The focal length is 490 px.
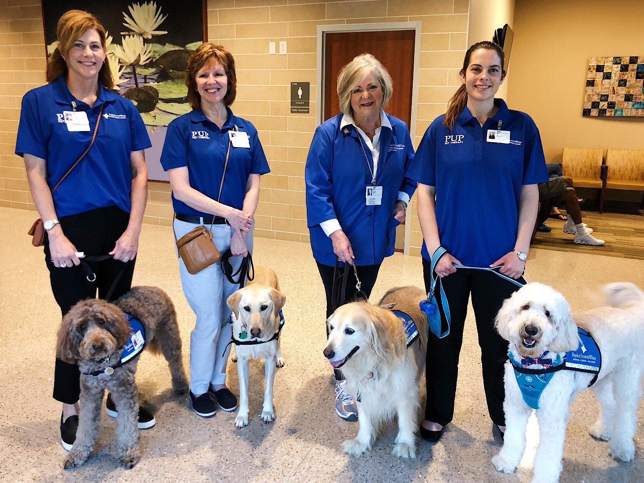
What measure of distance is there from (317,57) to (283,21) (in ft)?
1.82

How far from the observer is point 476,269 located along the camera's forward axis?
6.46 ft

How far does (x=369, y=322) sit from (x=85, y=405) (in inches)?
47.0

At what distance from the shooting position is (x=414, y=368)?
205 centimetres

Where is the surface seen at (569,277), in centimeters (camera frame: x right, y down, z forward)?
(225, 33, 449)

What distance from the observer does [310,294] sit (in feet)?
13.2

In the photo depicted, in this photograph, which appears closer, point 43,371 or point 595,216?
point 43,371

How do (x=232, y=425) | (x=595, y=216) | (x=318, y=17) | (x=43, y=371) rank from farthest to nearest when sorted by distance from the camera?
(x=595, y=216) → (x=318, y=17) → (x=43, y=371) → (x=232, y=425)

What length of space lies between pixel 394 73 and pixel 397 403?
3.86 meters

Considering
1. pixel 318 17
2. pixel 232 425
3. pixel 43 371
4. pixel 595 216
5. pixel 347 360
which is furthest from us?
pixel 595 216

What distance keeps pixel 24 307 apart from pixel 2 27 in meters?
5.06

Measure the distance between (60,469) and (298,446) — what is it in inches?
38.4

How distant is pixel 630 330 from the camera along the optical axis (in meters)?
1.84

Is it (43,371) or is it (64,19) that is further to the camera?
(43,371)

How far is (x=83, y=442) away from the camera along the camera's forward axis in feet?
6.47

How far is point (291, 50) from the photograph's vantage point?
5306mm

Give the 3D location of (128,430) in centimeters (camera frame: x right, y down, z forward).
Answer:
(-79, 77, 199)

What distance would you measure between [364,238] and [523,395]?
911 mm

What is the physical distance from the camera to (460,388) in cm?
262

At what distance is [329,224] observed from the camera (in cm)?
217

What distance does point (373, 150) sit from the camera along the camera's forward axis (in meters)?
2.20

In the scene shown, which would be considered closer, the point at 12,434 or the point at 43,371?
the point at 12,434

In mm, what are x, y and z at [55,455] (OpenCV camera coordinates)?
(-1129, 905, 2047)
